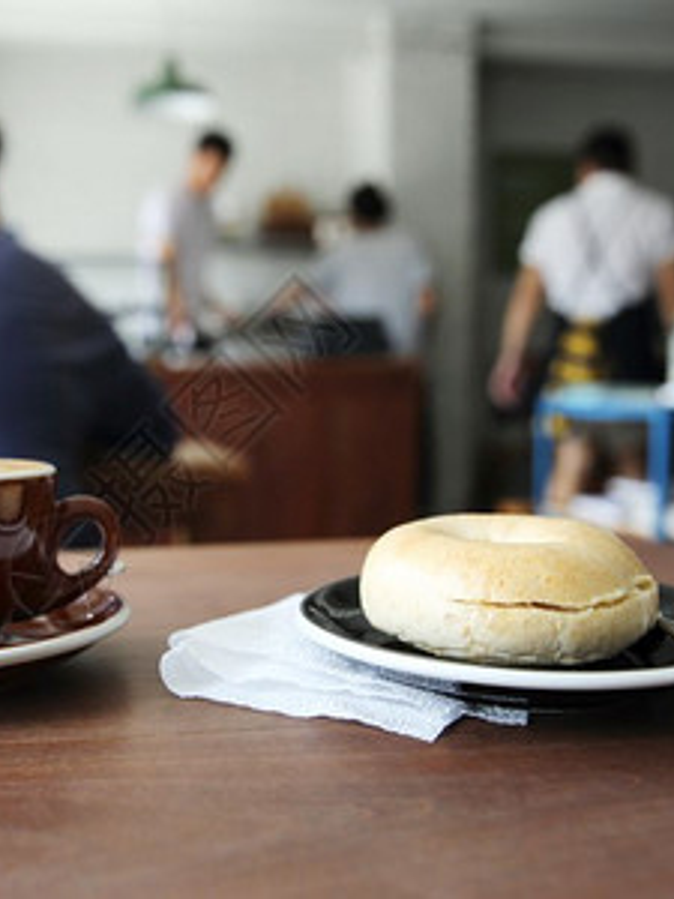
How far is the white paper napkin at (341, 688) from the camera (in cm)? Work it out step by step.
Edges: (165, 649), (529, 716)
Physical size ~ 14.6 cm
Size in the image = sqrt((529 - 165)**2 + (716 - 649)**2) = 370 px
Focal length ~ 1060 px
Distance = focal length * physical size / size in the image = 1060 * 14.6 / 370 = 41.8 cm
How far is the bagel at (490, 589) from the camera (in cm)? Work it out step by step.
Edges: (359, 581), (658, 596)
Physical size ~ 10.9 cm
Size in the image = sqrt((658 - 359)**2 + (596 - 581)**2) = 299 px
Distance = focal length * physical size / size in the image = 1060 * 10.9 / 299 = 38.6 cm
